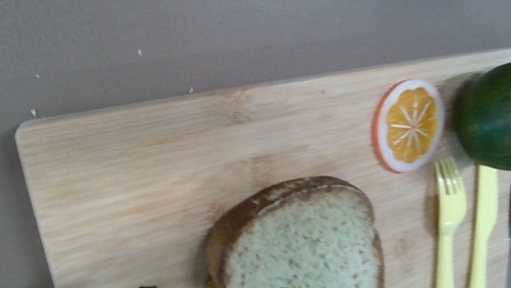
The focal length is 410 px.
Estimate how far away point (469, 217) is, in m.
0.302
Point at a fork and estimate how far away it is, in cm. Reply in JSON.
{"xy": [449, 181], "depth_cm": 27.4}
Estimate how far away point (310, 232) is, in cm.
22.2
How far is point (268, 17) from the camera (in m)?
0.219
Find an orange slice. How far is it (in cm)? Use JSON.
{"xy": [409, 116], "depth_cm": 25.2}
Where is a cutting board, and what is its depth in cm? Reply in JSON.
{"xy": [131, 183], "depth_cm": 19.1}
